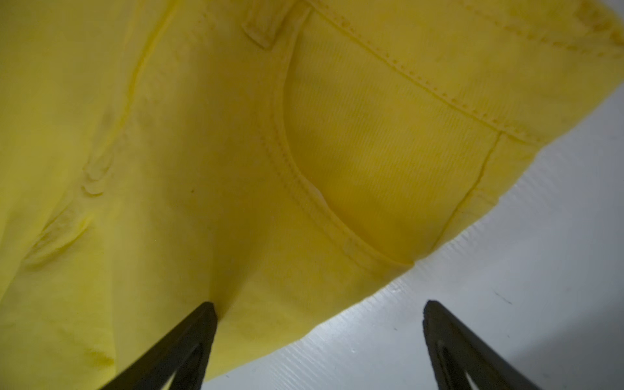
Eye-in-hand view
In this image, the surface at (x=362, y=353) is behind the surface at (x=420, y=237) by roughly 2.7 centimetres.
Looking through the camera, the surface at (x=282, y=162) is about 10.5 centimetres away.
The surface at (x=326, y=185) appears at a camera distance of 10.5 centimetres.
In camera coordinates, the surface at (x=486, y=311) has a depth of 11.3 centimetres.
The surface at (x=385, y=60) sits 9.1 centimetres from the camera.
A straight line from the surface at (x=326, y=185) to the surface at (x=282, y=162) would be 2.3 centimetres long.
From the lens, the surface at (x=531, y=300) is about 10.8 centimetres away.
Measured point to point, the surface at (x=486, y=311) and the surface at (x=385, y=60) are 12.6 centimetres apart.
